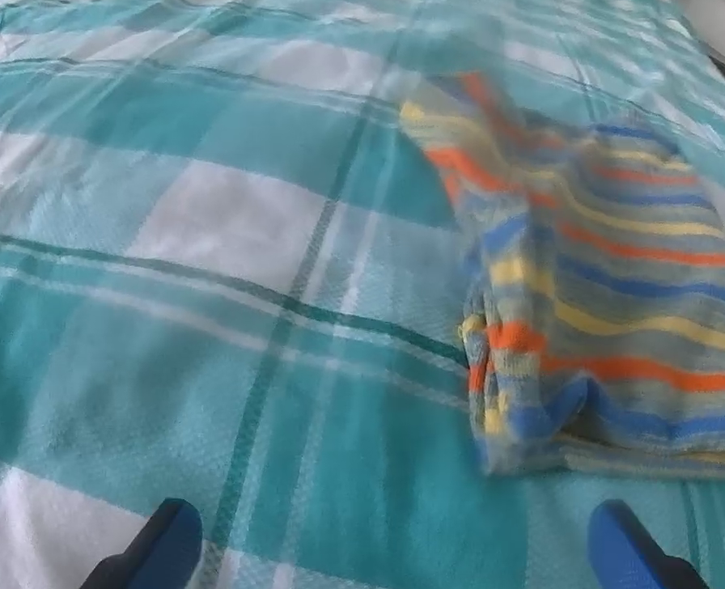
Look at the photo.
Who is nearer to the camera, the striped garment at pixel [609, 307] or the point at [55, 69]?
The striped garment at pixel [609, 307]
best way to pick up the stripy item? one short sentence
Pinch through all the folded layers at an edge and lift slowly so it doesn't unfold.
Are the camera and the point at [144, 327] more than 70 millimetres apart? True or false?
True
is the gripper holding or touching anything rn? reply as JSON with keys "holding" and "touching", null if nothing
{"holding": null, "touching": null}
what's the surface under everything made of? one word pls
Fabric
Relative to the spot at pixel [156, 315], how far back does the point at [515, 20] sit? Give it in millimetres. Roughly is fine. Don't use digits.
Three hundred ninety-two millimetres
